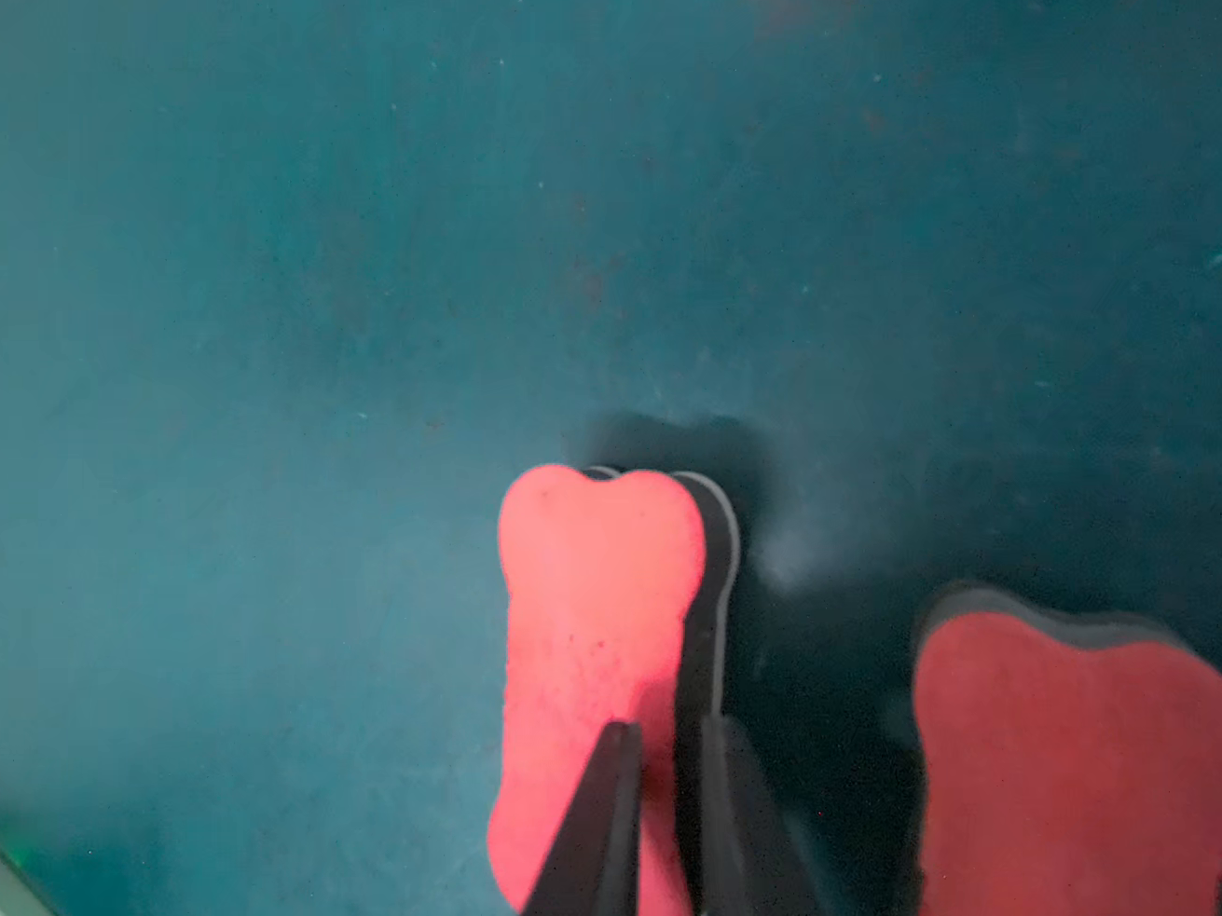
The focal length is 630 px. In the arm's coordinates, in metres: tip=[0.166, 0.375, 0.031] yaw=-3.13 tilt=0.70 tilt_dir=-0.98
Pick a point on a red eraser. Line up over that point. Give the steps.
Red eraser: pixel (592, 637)
Spot straight below the gripper: (675, 776)
Offset right in the picture ≈ -0.013 m
Offset up in the picture ≈ 0.018 m
Picture right, in the arm's axes = (cos(yaw), sin(yaw)) = (cos(-3.13), sin(-3.13)) = (-1.000, -0.012)
Picture up, in the arm's axes = (-sin(yaw), cos(yaw)) = (0.012, -1.000)
Move = offset right × picture right + offset up × picture up = -0.013 × (-1.000, -0.012) + 0.018 × (0.012, -1.000) = (0.013, -0.018) m
Target = tip + move = (0.166, 0.375) + (0.013, -0.018) = (0.179, 0.357) m
Distance to move = √(0.013² + (-0.018)²) = 0.022 m
Lined up to begin with (within 0.02 m)? 0.022 ≥ 0.02, so no
